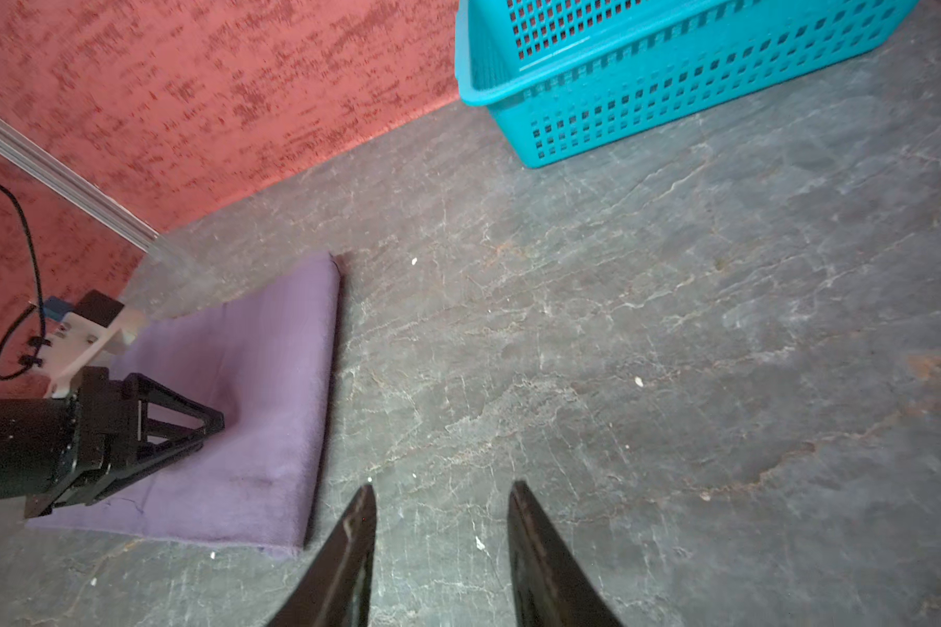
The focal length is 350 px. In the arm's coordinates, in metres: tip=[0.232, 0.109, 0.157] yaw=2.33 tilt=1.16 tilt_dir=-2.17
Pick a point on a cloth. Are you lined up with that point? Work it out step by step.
Cloth: pixel (242, 356)
Going straight down, the gripper lands at: (551, 554)
Gap right in the image ≈ -0.295 m
Gap up in the image ≈ 0.177 m
Image right, in the arm's axes = (cos(yaw), sin(yaw)) = (cos(2.33), sin(2.33)) = (-0.688, 0.725)
Image up, in the arm's axes = (-sin(yaw), cos(yaw)) = (-0.725, -0.688)
Move = gap right * image right + gap up * image up = -0.295 * (-0.688, 0.725) + 0.177 * (-0.725, -0.688) = (0.075, -0.336) m
Goal = tip + move = (0.232, 0.109) + (0.075, -0.336) = (0.307, -0.227) m
Length of the move = sqrt(0.075^2 + (-0.336)^2) = 0.344 m
Lined up (within 0.02 m)? 0.344 >= 0.02, so no
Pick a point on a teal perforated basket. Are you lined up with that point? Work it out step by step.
Teal perforated basket: pixel (580, 72)
Going straight down, the gripper lands at: (551, 554)
Gap right in the image ≈ 0.095 m
Gap up in the image ≈ 0.286 m
Image right, in the arm's axes = (cos(yaw), sin(yaw)) = (cos(2.33), sin(2.33)) = (-0.688, 0.725)
Image up, in the arm's axes = (-sin(yaw), cos(yaw)) = (-0.725, -0.688)
Move = gap right * image right + gap up * image up = 0.095 * (-0.688, 0.725) + 0.286 * (-0.725, -0.688) = (-0.273, -0.128) m
Goal = tip + move = (0.232, 0.109) + (-0.273, -0.128) = (-0.041, -0.019) m
Length of the move = sqrt((-0.273)^2 + (-0.128)^2) = 0.302 m
Lined up (within 0.02 m)? 0.302 >= 0.02, so no
